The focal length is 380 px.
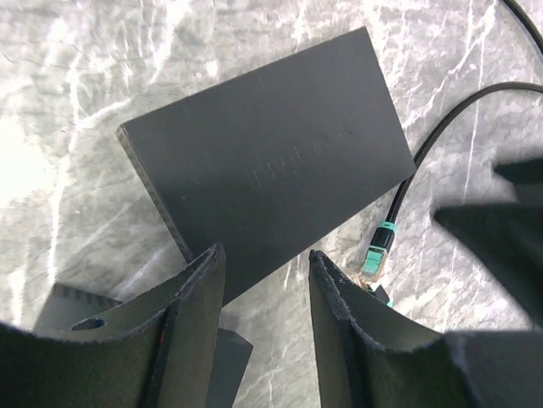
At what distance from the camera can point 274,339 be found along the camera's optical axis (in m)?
0.23

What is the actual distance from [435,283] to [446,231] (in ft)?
0.44

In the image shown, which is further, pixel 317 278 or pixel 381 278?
pixel 381 278

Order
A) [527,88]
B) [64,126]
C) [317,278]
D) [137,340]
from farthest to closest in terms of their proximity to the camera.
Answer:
[527,88]
[64,126]
[317,278]
[137,340]

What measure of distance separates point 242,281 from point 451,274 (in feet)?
0.66

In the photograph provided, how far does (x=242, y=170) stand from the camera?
195 millimetres

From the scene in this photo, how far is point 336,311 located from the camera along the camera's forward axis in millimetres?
86

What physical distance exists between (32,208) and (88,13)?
3.81 inches

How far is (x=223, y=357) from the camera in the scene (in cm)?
19.0

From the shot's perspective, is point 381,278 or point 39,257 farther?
point 381,278

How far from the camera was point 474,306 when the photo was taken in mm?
324

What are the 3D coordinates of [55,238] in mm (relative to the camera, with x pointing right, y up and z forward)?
(-101, -16, 178)

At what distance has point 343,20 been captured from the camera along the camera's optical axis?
0.26m

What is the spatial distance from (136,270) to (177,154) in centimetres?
6.4

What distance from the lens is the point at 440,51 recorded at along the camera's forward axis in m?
0.30

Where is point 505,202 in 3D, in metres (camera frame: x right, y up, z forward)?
(0.100, 0.001, 0.158)

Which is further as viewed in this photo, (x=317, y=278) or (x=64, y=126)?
(x=64, y=126)

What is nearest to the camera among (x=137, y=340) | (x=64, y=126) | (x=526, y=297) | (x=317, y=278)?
(x=137, y=340)

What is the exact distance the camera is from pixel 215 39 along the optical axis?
21.4cm

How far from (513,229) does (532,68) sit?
0.971 ft

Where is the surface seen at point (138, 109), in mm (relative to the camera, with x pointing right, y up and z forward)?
(-67, 48, 195)

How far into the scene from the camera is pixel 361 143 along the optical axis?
9.11 inches
